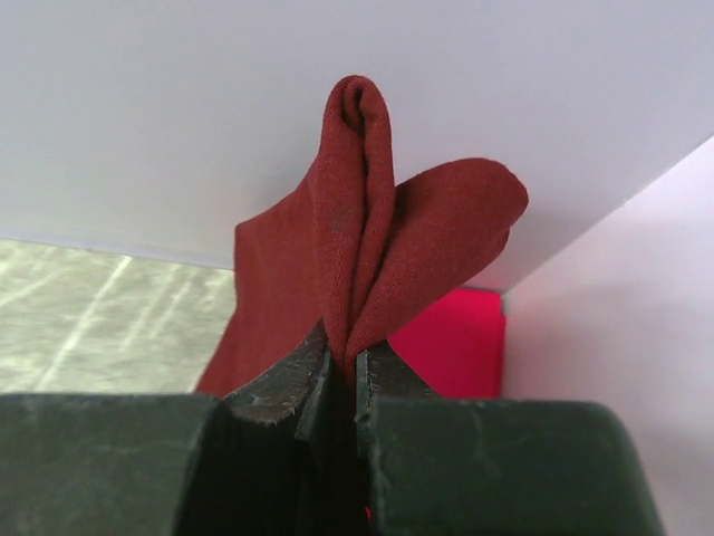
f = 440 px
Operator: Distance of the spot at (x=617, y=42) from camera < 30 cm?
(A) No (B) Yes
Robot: B
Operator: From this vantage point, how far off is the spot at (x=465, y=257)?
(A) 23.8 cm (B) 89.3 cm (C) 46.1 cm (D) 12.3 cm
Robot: D
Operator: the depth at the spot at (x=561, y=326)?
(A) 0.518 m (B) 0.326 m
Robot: B
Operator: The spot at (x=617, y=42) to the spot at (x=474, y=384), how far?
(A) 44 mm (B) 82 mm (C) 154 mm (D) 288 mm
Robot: D
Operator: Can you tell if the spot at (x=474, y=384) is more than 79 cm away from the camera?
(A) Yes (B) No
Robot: B
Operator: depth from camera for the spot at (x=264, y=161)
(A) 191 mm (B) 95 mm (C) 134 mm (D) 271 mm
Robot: D
